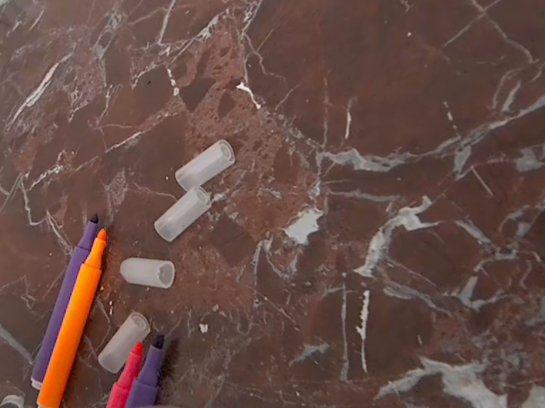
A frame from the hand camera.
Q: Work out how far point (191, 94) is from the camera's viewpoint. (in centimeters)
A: Point (191, 94) sits about 35.6 cm away.
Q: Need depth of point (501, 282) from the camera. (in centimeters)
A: I'd estimate 22.1 cm.
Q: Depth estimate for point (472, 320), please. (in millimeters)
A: 223 mm, roughly.
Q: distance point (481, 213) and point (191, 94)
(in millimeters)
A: The distance is about 199 mm.
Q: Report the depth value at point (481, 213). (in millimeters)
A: Depth: 231 mm.
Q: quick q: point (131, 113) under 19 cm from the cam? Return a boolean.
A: false
